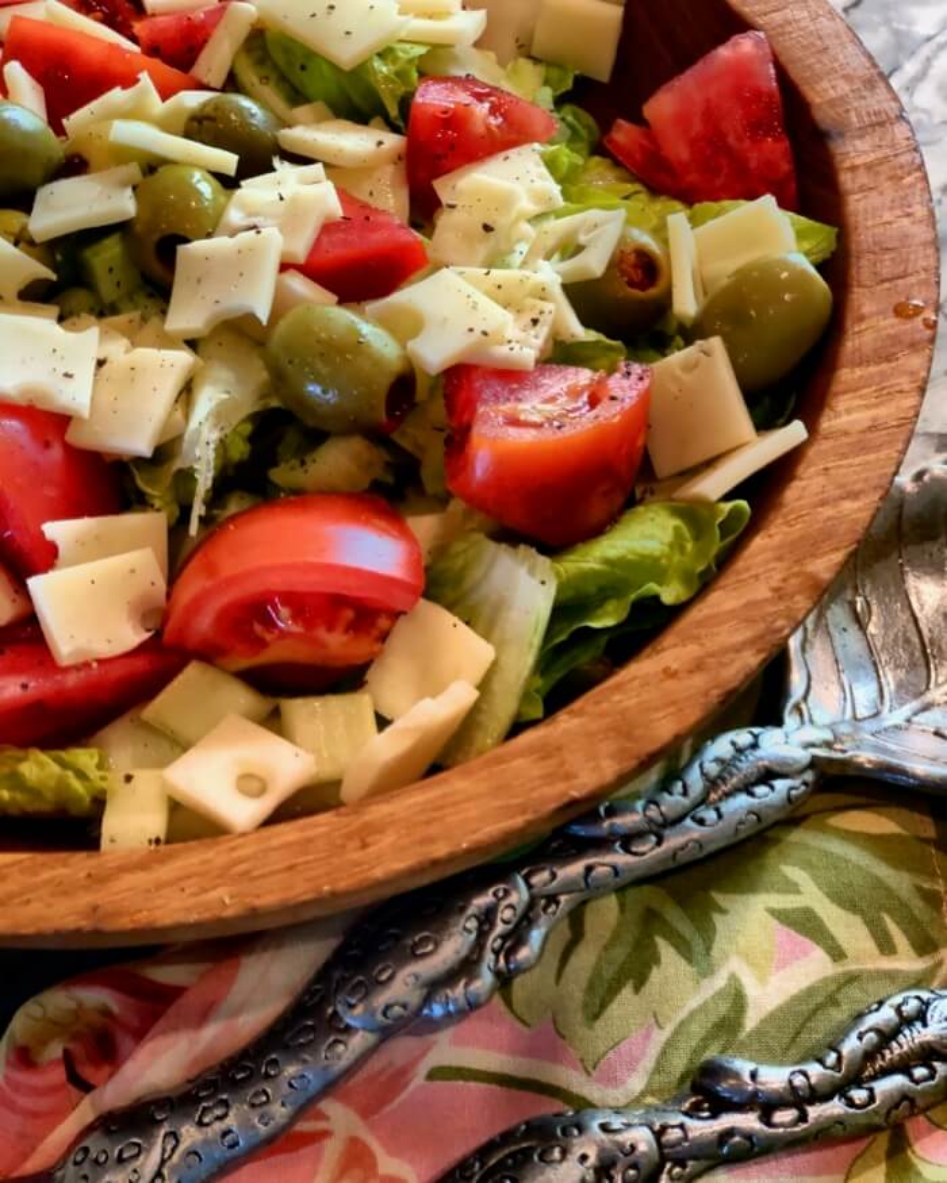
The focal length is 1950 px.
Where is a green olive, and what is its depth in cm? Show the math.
Position in the image: (337, 369)
Edge pixels: (272, 331), (402, 406)
Apparent size = √((402 - 272)² + (406 - 331)²) = 150 px
Actual size ≈ 2.8 cm
Depth = focal length · actual size / apparent size = 1950 · 2.8 / 150 = 36.4 cm
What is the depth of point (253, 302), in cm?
36.1
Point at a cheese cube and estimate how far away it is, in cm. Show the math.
Position in the image: (238, 775)
Edge pixels: (168, 787), (314, 761)
Apparent size = √((314 - 168)² + (787 - 761)²) = 148 px
Actual size ≈ 2.5 cm
Depth = focal length · actual size / apparent size = 1950 · 2.5 / 148 = 32.9 cm
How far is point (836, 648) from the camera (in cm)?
40.1
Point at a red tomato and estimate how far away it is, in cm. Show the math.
Position in the image: (298, 586)
Edge pixels: (165, 626), (420, 553)
Apparent size = √((420 - 165)² + (626 - 553)²) = 265 px
Actual size ≈ 4.7 cm
Depth = focal length · actual size / apparent size = 1950 · 4.7 / 265 = 34.6 cm
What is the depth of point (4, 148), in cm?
37.2
